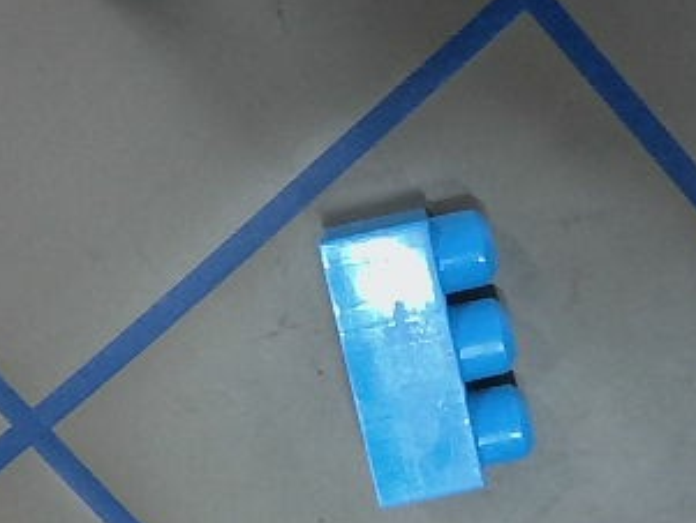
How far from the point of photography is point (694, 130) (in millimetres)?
370

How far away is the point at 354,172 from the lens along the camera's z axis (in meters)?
0.379

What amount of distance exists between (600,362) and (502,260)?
0.052 metres

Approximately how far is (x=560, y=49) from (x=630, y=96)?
0.029m

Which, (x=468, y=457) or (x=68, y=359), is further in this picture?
(x=68, y=359)

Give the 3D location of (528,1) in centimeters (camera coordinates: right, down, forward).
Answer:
(6.2, -9.0, 36.5)

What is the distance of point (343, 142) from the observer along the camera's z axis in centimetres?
37.7

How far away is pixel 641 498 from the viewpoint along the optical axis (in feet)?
1.301

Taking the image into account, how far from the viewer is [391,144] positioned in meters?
0.377

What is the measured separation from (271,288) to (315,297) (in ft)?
0.053

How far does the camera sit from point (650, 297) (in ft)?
1.254

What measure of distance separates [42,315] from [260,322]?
79 mm

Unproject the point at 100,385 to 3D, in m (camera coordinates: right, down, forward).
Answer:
(-0.090, 0.045, 0.399)

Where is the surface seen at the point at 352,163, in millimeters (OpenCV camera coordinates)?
(2, -35, 379)

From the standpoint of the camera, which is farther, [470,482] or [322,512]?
[322,512]

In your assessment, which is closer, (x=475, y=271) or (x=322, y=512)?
(x=475, y=271)

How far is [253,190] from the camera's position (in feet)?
1.255

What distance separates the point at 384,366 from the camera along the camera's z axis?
359 mm

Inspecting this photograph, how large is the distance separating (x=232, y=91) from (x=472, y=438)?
0.145m

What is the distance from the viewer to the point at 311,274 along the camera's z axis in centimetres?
38.7

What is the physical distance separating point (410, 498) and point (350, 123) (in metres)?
0.131
